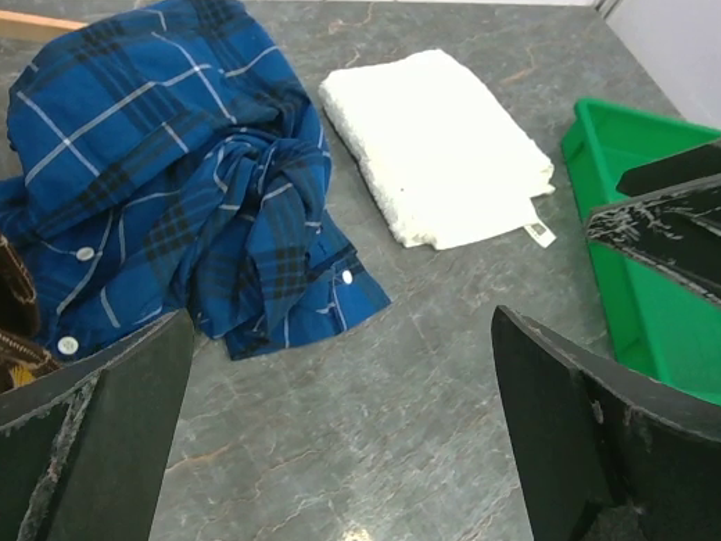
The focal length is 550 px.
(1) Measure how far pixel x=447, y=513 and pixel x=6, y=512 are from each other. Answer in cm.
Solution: around 40.4 centimeters
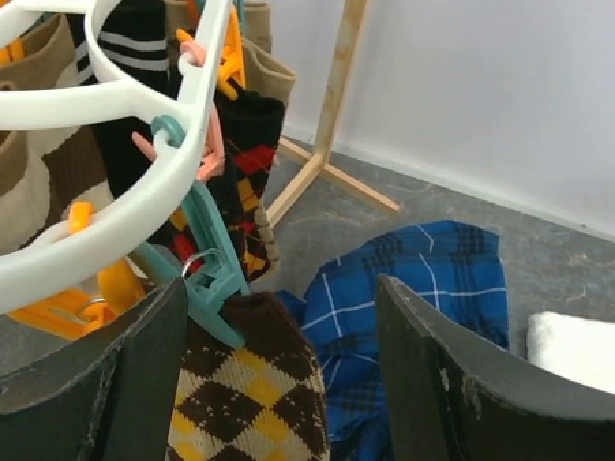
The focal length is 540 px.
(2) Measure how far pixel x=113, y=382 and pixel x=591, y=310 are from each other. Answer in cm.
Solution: around 79.5 centimeters
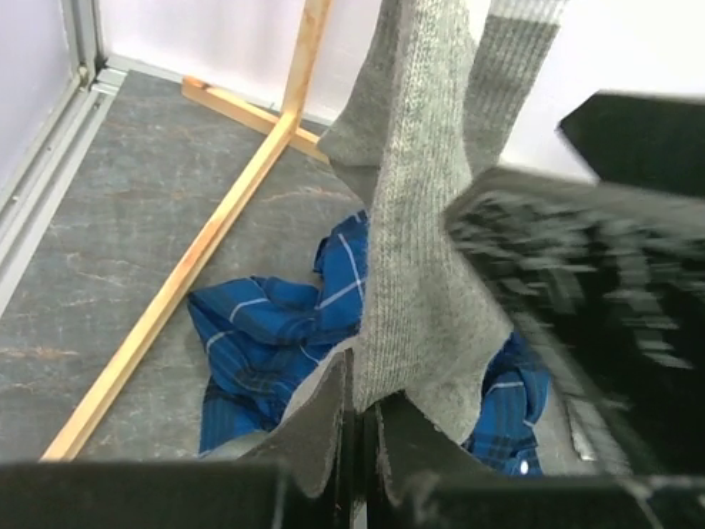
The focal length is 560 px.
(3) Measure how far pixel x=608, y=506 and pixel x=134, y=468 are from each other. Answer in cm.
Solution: around 2.8 centimeters
